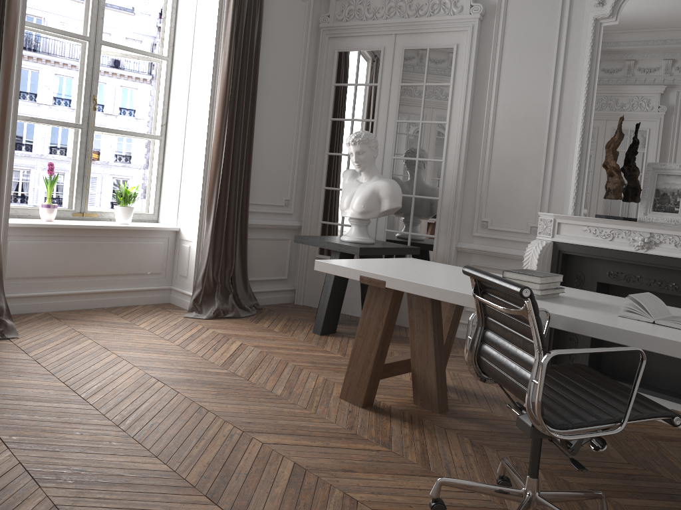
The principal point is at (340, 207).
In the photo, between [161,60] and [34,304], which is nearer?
[34,304]

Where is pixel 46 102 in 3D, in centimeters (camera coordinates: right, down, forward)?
(-370, -132, 741)

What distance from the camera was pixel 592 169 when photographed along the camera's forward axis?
14.7 feet

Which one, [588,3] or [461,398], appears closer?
[461,398]

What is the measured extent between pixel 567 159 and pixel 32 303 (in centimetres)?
430

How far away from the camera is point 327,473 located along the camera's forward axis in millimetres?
2405

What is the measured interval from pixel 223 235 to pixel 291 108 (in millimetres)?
1455

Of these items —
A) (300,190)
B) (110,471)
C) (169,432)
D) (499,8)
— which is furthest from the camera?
(300,190)

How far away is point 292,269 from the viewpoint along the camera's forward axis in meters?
5.87

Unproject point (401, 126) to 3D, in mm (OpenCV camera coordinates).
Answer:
(551, -733, 5320)

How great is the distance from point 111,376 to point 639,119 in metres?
3.93

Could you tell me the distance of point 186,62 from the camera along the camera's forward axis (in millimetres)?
5314

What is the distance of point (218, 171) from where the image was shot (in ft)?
16.4

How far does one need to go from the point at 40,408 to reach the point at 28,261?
201 centimetres

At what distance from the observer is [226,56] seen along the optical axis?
196 inches

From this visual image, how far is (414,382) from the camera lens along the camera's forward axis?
10.9 feet

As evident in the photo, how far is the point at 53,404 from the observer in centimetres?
282

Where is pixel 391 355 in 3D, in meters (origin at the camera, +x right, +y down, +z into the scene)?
(0.37, 1.08, 4.27)

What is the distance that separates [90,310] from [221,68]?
2.28 m

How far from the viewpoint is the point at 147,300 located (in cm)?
515

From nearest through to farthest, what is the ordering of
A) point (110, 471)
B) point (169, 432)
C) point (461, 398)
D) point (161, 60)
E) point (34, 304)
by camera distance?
point (110, 471)
point (169, 432)
point (461, 398)
point (34, 304)
point (161, 60)

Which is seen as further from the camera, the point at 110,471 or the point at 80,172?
the point at 80,172

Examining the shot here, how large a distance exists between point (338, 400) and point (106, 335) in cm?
182
